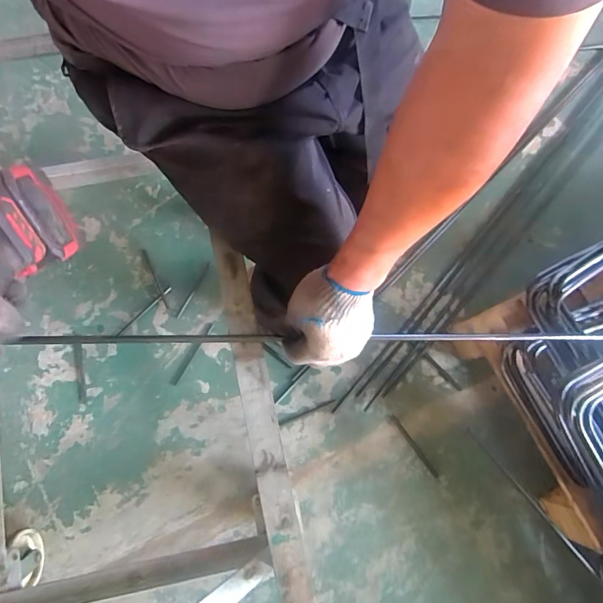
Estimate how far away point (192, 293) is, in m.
1.100
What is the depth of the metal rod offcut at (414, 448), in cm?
101.0
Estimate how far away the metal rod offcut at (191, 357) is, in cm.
107.0
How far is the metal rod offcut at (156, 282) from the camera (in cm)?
110.1
